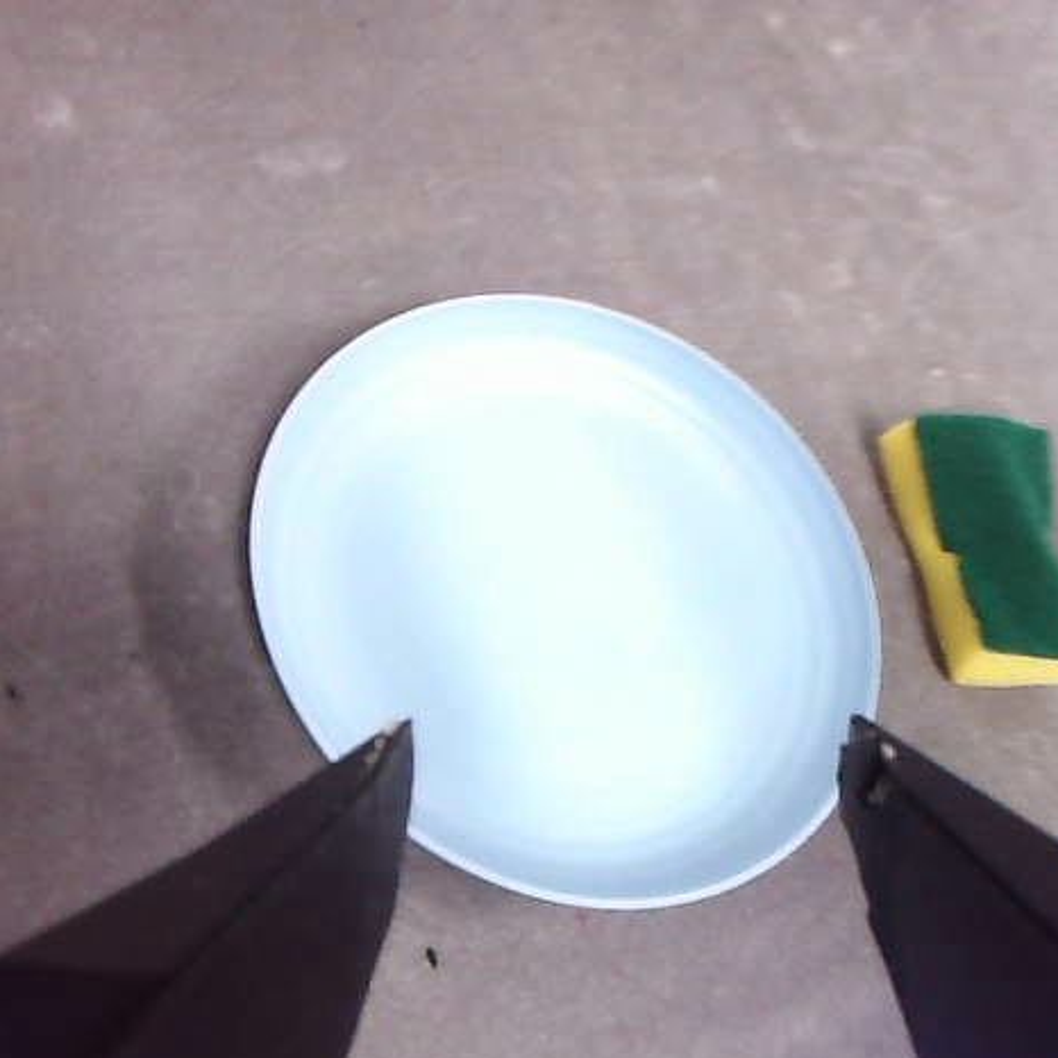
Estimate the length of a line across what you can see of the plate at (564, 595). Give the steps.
Physical span ≈ 21.0 cm
Edges: (321, 365), (813, 833)
Span in the image = √((813 − 321)² + (833 − 365)²) = 679 px
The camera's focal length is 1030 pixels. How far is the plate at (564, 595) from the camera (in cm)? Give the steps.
Depth = focal length × physical span / span in the image = 1030 × 21.0 / 679 = 31.9 cm
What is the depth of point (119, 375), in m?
0.31
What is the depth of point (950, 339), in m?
0.49
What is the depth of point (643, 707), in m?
0.33
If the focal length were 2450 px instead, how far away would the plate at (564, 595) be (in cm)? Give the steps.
Depth = focal length × physical span / span in the image = 2450 × 21.0 / 679 = 75.8 cm
